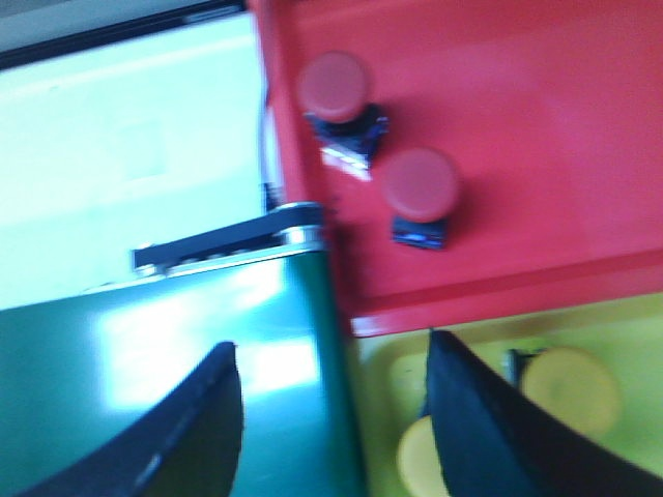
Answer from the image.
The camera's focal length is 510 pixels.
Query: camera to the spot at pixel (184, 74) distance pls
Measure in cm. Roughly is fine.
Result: 36 cm
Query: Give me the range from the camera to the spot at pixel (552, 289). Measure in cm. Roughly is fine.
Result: 27 cm
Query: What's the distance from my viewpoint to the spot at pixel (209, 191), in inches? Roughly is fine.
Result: 14 in
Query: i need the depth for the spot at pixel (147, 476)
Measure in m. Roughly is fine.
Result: 0.07 m
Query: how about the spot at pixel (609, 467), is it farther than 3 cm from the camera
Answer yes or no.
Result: Yes
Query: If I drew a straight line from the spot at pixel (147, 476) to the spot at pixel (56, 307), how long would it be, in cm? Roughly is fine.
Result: 23 cm
